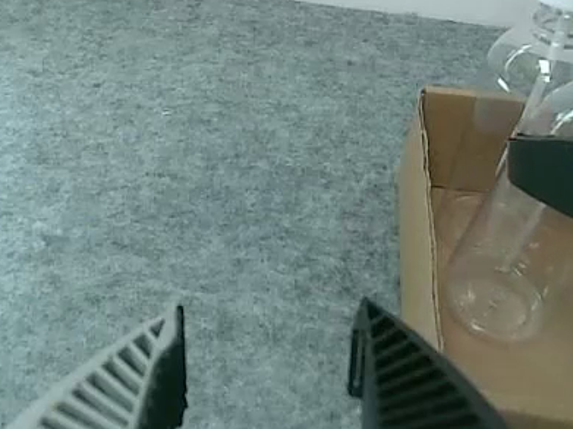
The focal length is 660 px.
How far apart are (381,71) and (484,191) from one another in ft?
0.37

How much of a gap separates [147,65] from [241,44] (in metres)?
0.06

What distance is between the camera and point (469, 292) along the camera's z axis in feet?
0.89

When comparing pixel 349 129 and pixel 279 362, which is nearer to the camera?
pixel 279 362

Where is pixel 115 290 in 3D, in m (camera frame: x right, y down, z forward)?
(-0.069, 0.031, 0.262)

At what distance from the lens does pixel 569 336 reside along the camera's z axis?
10.24 inches

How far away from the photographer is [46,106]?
1.136 ft

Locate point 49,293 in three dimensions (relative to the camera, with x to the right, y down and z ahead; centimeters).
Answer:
(-9.4, 3.1, 25.9)

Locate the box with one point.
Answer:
[435, 154]

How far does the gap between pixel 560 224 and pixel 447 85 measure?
176 millimetres

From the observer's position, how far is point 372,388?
10.2cm

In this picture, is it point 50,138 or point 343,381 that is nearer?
point 343,381

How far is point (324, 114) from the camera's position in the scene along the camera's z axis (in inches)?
14.04

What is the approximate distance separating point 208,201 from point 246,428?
11.3 cm

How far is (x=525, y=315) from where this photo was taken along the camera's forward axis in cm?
26.5

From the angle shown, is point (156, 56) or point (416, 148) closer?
point (416, 148)

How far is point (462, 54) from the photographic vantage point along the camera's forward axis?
41.3 centimetres

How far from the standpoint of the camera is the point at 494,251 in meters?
0.26
